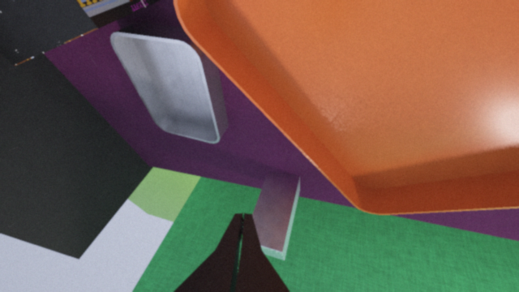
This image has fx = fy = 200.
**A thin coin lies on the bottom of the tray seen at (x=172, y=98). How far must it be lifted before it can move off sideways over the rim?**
approx. 2.7 cm

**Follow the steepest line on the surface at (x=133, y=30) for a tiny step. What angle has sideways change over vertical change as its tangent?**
approx. 2°

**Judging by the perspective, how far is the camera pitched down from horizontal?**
approx. 38°

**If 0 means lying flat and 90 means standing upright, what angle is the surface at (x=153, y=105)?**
approx. 90°

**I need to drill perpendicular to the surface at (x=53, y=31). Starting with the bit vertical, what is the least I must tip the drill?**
approx. 0°

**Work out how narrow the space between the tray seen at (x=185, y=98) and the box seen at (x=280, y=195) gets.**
approx. 11.5 cm

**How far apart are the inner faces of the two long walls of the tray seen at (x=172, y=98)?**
approx. 10.7 cm

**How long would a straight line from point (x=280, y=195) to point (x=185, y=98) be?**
approx. 21.7 cm

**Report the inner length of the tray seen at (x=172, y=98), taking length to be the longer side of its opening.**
approx. 14.6 cm

